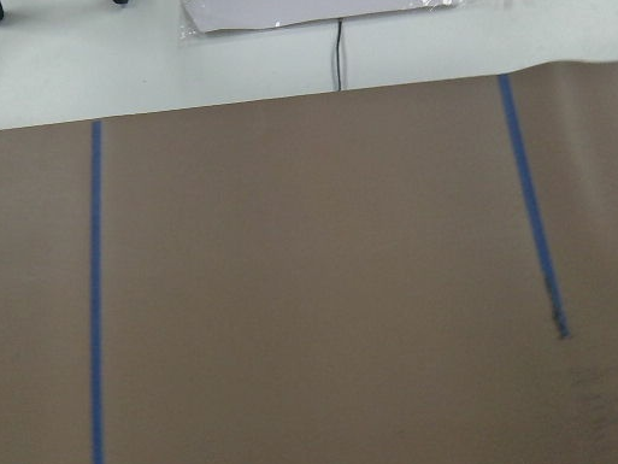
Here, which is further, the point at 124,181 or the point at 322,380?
the point at 124,181

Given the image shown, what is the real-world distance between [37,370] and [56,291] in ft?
0.25

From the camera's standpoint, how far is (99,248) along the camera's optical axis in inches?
20.82

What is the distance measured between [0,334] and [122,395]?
0.468ft

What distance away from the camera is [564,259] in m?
0.48

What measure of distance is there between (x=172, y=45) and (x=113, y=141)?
0.14 meters

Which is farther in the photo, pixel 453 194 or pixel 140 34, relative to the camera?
pixel 140 34

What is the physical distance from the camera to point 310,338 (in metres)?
0.49

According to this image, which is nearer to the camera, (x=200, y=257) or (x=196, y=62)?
(x=200, y=257)

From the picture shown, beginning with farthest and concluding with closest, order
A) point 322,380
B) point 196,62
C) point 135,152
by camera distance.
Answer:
1. point 196,62
2. point 135,152
3. point 322,380

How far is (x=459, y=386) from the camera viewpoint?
46.6cm

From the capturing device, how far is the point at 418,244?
501mm

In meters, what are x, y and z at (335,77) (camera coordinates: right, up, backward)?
(0.026, 0.155, -0.573)

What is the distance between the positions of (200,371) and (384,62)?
35.0cm

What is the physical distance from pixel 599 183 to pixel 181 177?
375 millimetres

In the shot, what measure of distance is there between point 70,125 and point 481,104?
0.40 metres

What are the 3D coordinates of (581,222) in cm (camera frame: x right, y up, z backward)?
(23.2, 0.8, -48.9)

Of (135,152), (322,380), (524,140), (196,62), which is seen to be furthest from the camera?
(196,62)

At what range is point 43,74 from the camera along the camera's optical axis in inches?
24.52

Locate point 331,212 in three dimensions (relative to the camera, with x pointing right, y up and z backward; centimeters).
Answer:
(2.1, 1.8, -51.9)

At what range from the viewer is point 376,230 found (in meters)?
0.51

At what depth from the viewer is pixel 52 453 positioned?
0.49m

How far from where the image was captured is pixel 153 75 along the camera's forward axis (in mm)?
604
